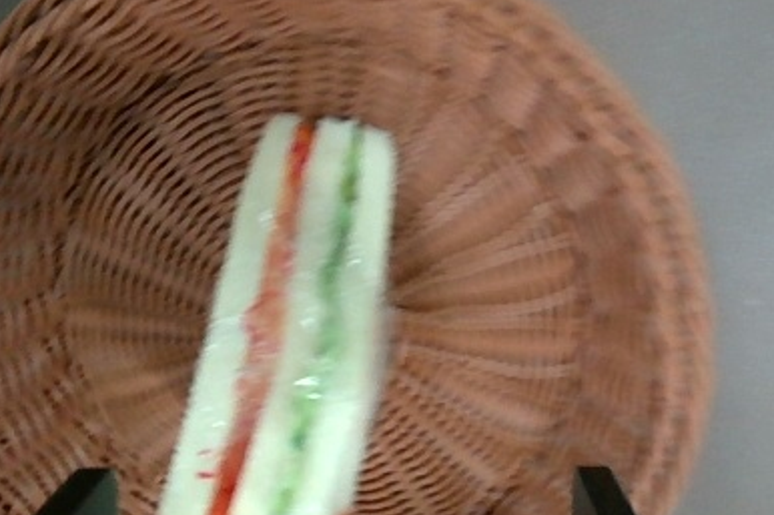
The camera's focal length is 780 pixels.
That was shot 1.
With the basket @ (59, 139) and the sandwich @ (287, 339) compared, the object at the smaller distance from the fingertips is the sandwich.
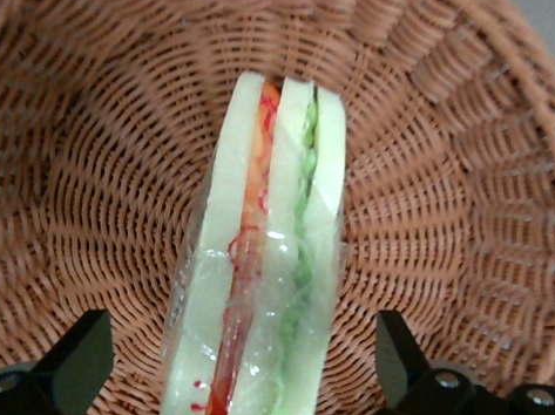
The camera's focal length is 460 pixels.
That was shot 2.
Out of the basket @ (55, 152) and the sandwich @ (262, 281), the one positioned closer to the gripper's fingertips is the sandwich.
